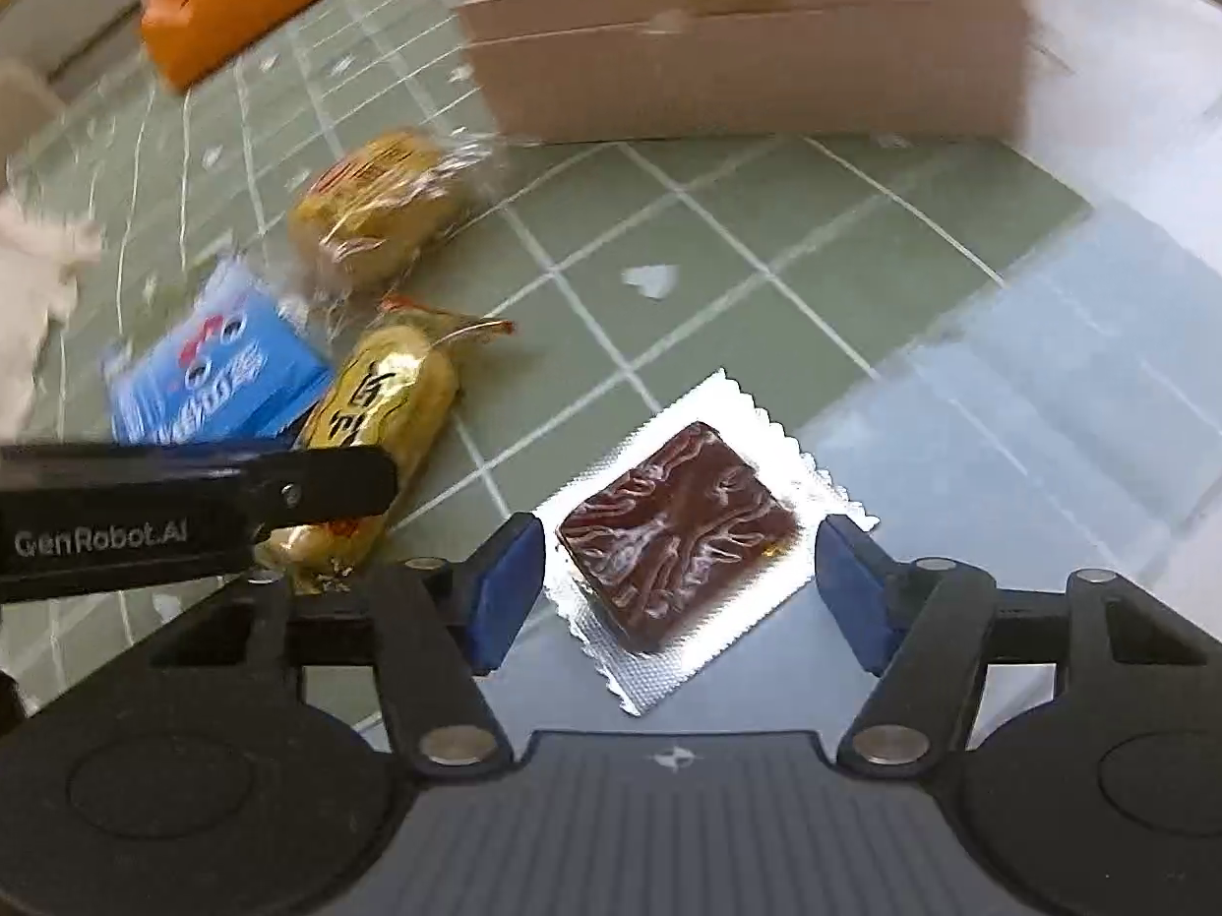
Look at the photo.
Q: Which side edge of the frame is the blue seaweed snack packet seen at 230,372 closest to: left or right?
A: left
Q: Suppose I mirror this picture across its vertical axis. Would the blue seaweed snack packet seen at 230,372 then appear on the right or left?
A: right
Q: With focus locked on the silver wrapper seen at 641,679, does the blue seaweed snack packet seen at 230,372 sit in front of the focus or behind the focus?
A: behind the focus
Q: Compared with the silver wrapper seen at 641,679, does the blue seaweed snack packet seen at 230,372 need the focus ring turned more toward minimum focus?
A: no
